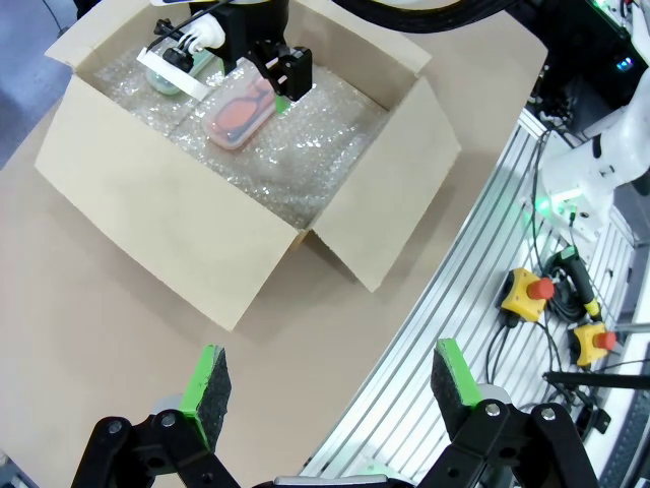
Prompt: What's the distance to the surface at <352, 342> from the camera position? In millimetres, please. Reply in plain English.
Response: Roughly 441 mm.

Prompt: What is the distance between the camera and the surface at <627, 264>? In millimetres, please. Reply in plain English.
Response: That's 770 mm.

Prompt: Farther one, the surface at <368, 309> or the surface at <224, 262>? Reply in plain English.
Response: The surface at <368, 309> is further.

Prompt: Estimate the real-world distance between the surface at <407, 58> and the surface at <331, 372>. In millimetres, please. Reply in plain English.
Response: Somewhere around 410 mm.

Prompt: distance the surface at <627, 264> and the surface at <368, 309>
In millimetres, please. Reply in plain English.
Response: I'd say 843 mm.

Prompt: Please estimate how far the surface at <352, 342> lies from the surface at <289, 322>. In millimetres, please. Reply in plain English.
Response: About 81 mm.

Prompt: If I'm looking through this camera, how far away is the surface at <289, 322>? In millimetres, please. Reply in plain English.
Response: The camera is 431 mm from the surface at <289, 322>.

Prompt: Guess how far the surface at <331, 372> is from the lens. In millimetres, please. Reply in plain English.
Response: It's 429 mm away.

